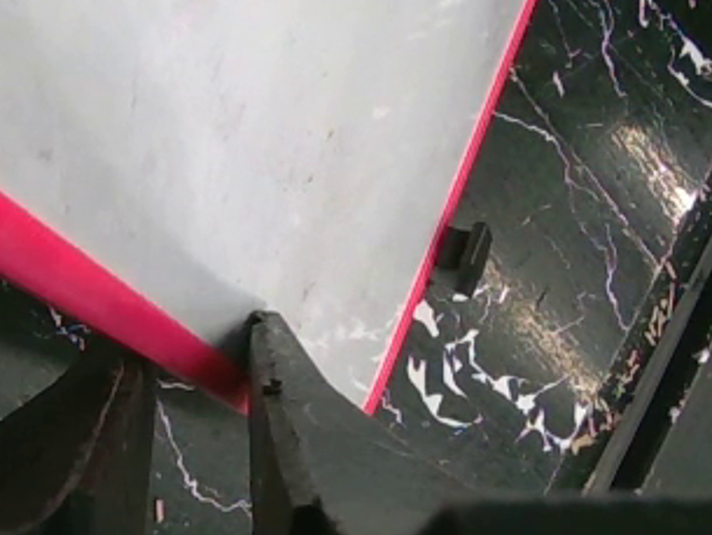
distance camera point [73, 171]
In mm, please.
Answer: roughly 87 mm
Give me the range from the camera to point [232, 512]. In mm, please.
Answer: roughly 256 mm
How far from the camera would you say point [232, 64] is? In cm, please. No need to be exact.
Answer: roughly 11 cm
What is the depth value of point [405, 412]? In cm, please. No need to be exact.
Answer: roughly 29 cm
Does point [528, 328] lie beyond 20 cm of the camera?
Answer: yes
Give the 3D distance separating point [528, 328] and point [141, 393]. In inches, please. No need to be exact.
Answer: roughly 9 in
